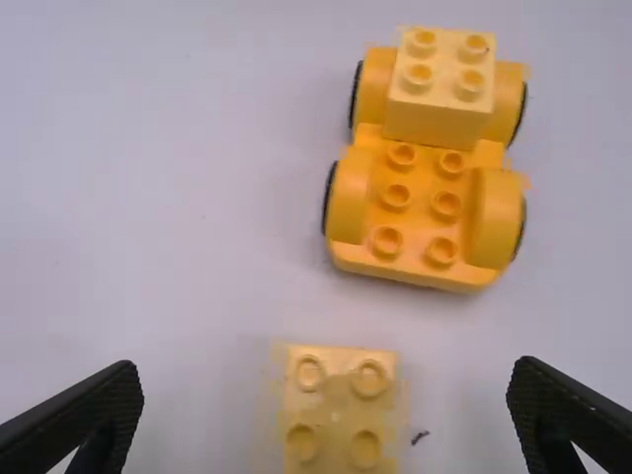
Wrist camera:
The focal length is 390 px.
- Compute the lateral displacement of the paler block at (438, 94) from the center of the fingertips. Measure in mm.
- It's 35 mm right.
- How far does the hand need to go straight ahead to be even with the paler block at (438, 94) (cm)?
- That'd be 6 cm.
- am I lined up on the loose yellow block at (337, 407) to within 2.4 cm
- yes
